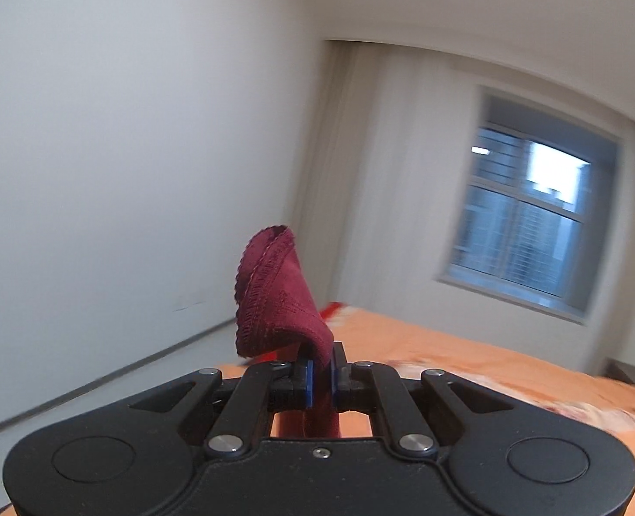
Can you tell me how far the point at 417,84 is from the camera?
2.339 metres

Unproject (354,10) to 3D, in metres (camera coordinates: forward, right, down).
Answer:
(2.008, 0.275, -1.960)

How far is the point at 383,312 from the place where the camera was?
263.3cm

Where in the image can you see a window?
(531, 215)

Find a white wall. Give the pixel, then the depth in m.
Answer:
(122, 146), 1.160 m

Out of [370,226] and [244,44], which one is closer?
[244,44]

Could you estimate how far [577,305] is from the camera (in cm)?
238.2

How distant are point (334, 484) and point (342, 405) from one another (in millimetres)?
53

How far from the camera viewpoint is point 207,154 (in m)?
1.655

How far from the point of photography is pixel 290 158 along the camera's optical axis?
245.9cm

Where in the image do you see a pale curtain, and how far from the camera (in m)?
[387,181], 2.491 m

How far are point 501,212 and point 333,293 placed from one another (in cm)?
175.8

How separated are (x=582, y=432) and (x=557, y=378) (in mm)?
1479

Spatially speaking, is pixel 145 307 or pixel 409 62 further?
pixel 409 62

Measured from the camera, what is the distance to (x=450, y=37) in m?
1.974

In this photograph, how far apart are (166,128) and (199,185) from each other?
1.350 feet

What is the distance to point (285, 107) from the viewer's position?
218.8cm

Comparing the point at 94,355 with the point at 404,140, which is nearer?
the point at 94,355

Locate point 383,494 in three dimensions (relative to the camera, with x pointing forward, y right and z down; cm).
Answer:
(4.5, 1.1, 4.1)

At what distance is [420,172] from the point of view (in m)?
2.418
